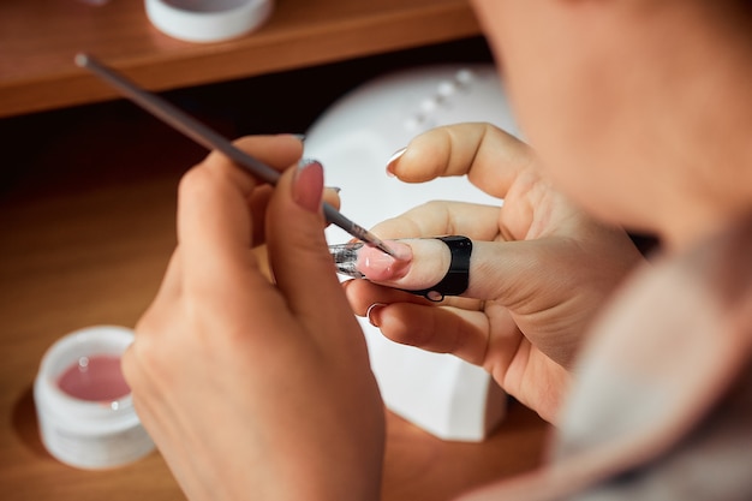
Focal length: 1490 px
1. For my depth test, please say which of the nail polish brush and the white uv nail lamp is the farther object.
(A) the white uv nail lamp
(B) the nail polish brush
A
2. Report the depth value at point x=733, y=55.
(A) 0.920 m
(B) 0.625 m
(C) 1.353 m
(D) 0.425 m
D
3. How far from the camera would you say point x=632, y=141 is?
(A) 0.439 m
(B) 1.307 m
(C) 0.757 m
A
